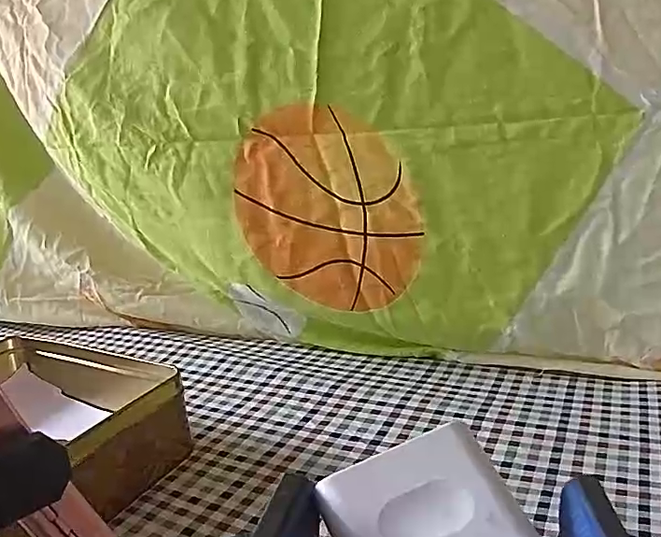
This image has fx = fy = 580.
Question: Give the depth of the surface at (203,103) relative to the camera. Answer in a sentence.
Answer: In this image, the depth of the surface at (203,103) is roughly 45.1 centimeters.

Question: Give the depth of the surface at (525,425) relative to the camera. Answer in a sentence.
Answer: In this image, the depth of the surface at (525,425) is roughly 34.8 centimeters.

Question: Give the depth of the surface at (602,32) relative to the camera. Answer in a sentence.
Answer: In this image, the depth of the surface at (602,32) is roughly 34.4 centimeters.

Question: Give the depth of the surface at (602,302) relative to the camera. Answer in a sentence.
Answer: In this image, the depth of the surface at (602,302) is roughly 38.3 centimeters.

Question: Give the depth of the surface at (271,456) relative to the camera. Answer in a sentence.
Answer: In this image, the depth of the surface at (271,456) is roughly 33.3 centimeters.

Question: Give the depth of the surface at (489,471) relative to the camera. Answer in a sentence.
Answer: In this image, the depth of the surface at (489,471) is roughly 10.6 centimeters.

